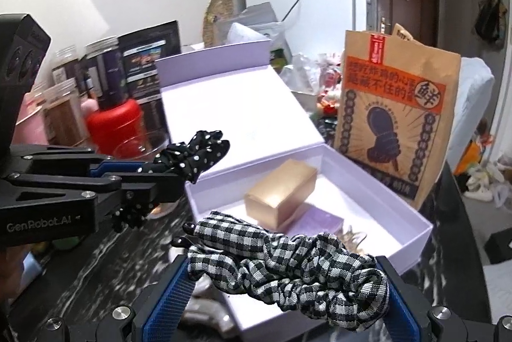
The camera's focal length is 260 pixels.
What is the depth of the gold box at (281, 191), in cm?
32.4
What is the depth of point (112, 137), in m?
0.349
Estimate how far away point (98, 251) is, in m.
0.309
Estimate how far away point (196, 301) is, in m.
0.219
